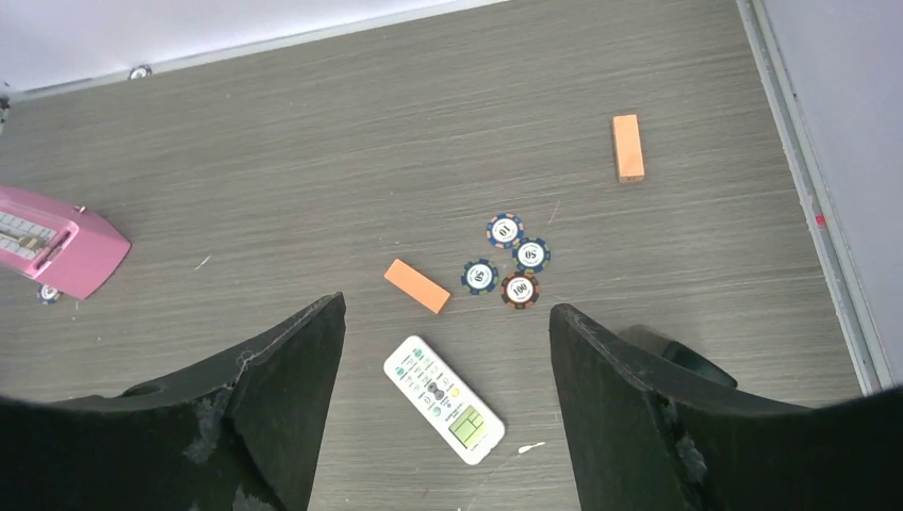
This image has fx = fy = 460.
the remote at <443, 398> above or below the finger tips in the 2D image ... Below.
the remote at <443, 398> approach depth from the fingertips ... 9.3 centimeters.
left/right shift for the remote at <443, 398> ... Left 0.7 centimeters.
